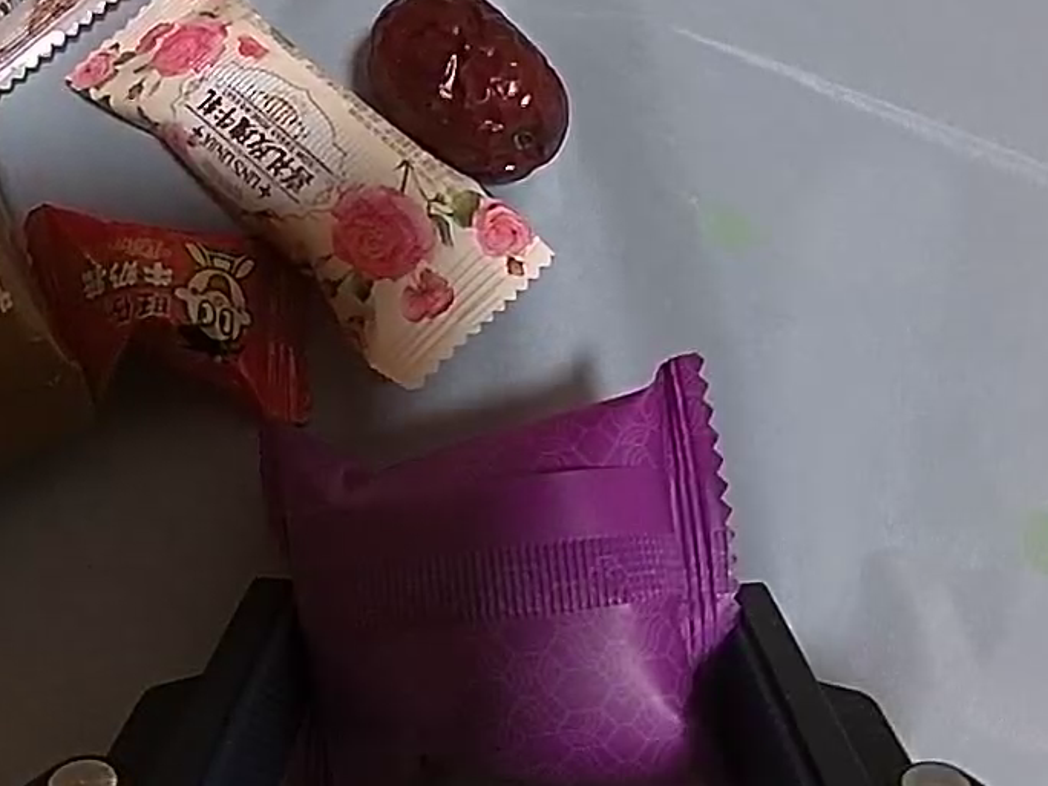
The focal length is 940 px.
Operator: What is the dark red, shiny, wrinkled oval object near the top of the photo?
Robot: A dried red date (jujube)
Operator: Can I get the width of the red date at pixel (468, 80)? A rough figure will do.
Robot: about 0.02 metres
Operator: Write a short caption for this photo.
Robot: A black gripper closes around a shiny wrapped packet, with other small treats lying on a pale surface nearby.
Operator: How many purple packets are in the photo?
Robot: There is one purple packet.
